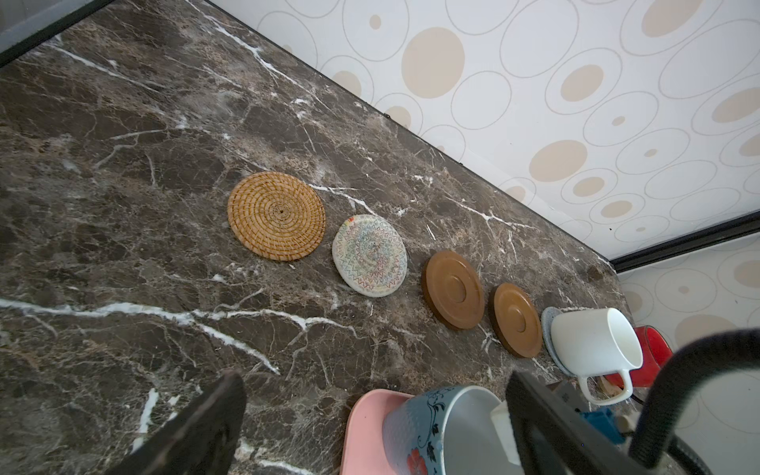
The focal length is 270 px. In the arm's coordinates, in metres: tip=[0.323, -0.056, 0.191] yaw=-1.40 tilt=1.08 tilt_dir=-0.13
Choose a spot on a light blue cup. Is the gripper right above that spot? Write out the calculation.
Light blue cup: at (441, 419)
Where the gripper would land: (271, 402)
Gap right in the image ≈ 0.095 m
Gap up in the image ≈ -0.011 m
Image right, in the arm's axes = (cos(yaw), sin(yaw)) = (cos(-1.40), sin(-1.40)) = (0.170, -0.985)
Image up, in the arm's axes = (-sin(yaw), cos(yaw)) = (0.985, 0.170)
Move = gap right × image right + gap up × image up = 0.095 × (0.170, -0.985) + (-0.011) × (0.985, 0.170) = (0.005, -0.095) m
Goal = tip + move = (0.323, -0.056) + (0.005, -0.095) = (0.328, -0.151) m
Distance to move = √(0.005² + (-0.095)²) = 0.095 m
Lined up (within 0.02 m)? 0.095 ≥ 0.02, so no
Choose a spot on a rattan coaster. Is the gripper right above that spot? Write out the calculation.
Rattan coaster: at (275, 210)
Where the gripper would land: (271, 402)
Gap right in the image ≈ -0.031 m
Gap up in the image ≈ 0.176 m
Image right, in the arm's axes = (cos(yaw), sin(yaw)) = (cos(-1.40), sin(-1.40)) = (0.170, -0.985)
Image up, in the arm's axes = (-sin(yaw), cos(yaw)) = (0.985, 0.170)
Move = gap right × image right + gap up × image up = -0.031 × (0.170, -0.985) + 0.176 × (0.985, 0.170) = (0.168, 0.060) m
Goal = tip + move = (0.323, -0.056) + (0.168, 0.060) = (0.491, 0.004) m
Distance to move = √(0.168² + 0.060²) = 0.178 m
Lined up (within 0.02 m)? 0.178 ≥ 0.02, so no
